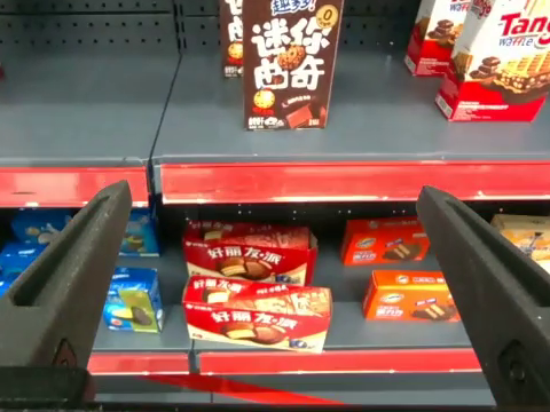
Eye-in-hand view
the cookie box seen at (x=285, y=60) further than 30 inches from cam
No.
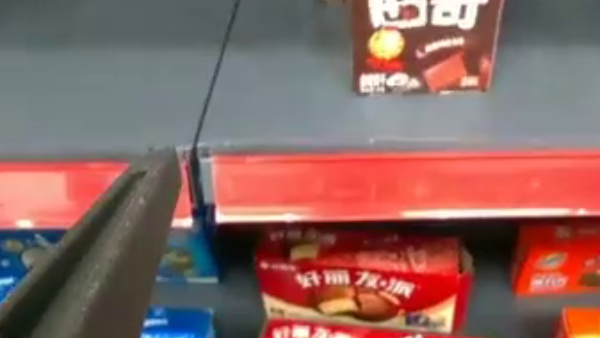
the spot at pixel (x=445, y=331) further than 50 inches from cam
No.
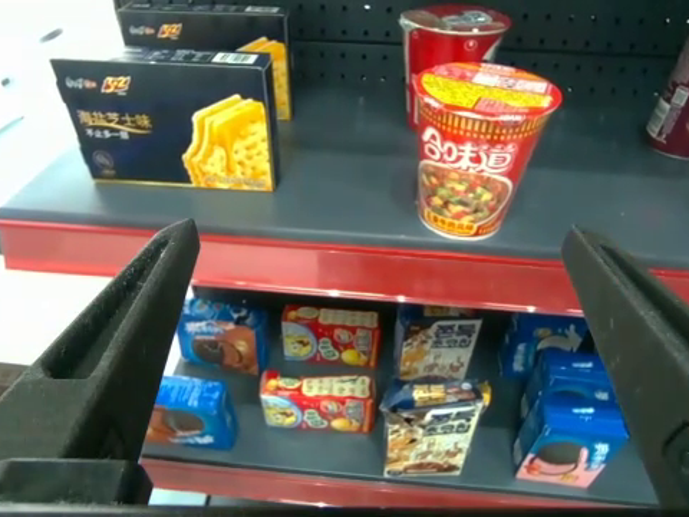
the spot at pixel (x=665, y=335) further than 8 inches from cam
No.
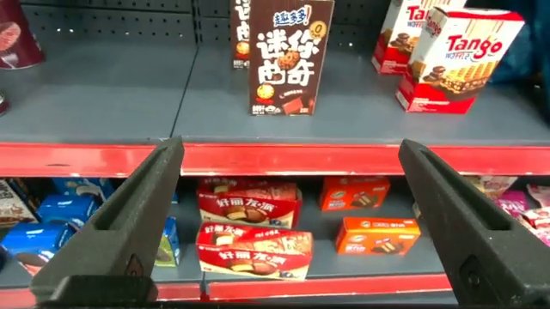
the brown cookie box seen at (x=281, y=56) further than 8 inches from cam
Yes.
